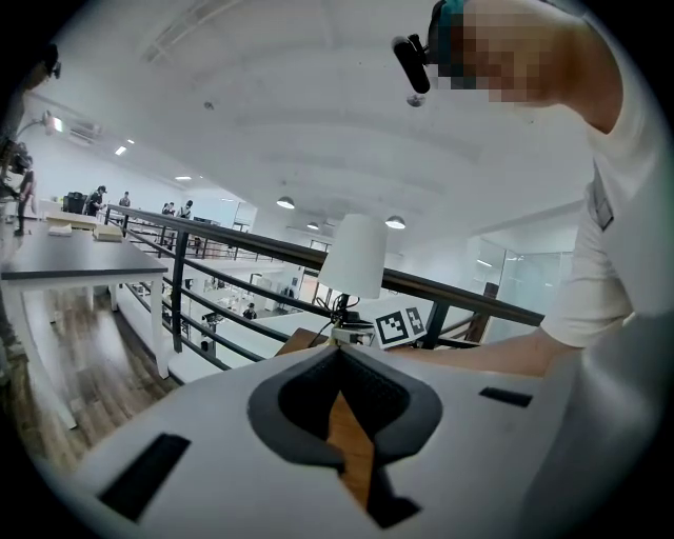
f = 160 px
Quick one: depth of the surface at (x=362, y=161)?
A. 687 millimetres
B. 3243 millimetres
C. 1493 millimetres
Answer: B
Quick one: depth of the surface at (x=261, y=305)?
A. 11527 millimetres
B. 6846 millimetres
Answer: B
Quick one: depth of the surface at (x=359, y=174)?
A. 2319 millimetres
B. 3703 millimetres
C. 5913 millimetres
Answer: B
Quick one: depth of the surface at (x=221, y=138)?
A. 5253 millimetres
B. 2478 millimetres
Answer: B
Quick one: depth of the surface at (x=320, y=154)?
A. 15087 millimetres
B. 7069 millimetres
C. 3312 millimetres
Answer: C
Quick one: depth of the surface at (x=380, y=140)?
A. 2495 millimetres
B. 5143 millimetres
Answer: A
